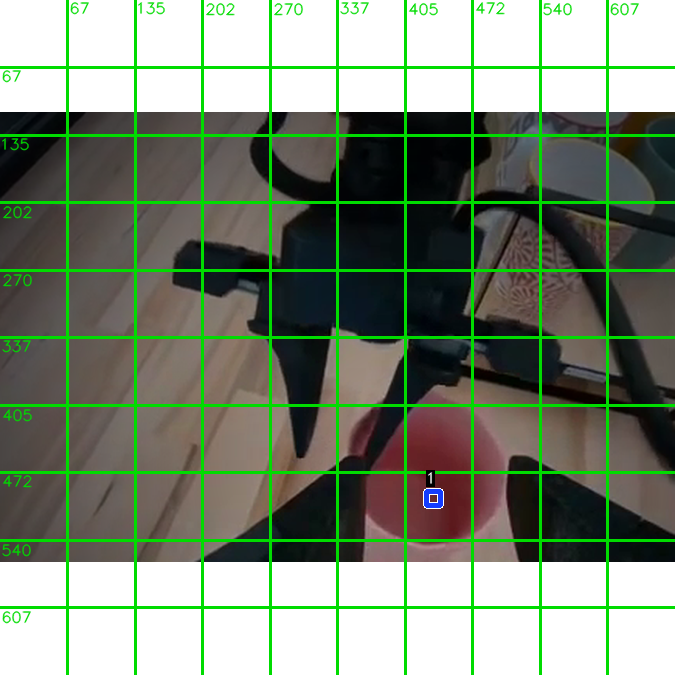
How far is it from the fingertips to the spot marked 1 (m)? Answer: roughly 0.232 m
